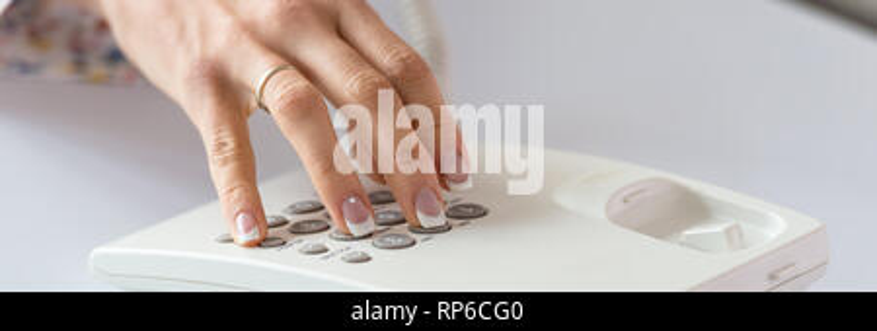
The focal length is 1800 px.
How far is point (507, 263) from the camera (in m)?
0.477
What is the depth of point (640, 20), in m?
0.696
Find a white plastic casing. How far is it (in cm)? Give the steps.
Pixel: (507, 238)
Opposite edges: (92, 256), (823, 226)
Size in pixels = sqrt((823 - 92)^2 + (256 - 226)^2) = 732 px
Real size ≈ 20.3 cm
Distance = focal length * real size / size in pixels = 1800 * 20.3 / 732 = 49.9 cm
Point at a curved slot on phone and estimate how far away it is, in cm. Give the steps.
Pixel: (669, 211)
Opposite edges: (558, 187), (778, 234)
Size in pixels = sqrt((778 - 558)^2 + (234 - 187)^2) = 225 px
Real size ≈ 6.6 cm
Distance = focal length * real size / size in pixels = 1800 * 6.6 / 225 = 52.8 cm
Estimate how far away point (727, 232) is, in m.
0.505
